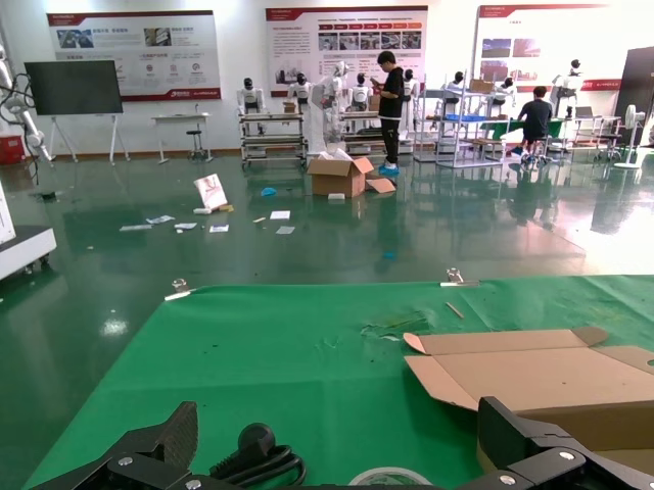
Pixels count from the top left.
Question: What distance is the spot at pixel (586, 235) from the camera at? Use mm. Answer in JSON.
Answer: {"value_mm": 3038}

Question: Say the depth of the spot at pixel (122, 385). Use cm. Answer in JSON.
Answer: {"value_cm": 56.4}

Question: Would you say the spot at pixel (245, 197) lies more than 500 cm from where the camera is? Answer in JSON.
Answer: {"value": false}

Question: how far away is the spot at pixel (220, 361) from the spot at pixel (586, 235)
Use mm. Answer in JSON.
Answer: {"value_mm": 3260}

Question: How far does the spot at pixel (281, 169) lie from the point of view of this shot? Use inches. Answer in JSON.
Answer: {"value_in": 207.7}

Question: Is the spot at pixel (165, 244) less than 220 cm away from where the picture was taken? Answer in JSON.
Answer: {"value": false}

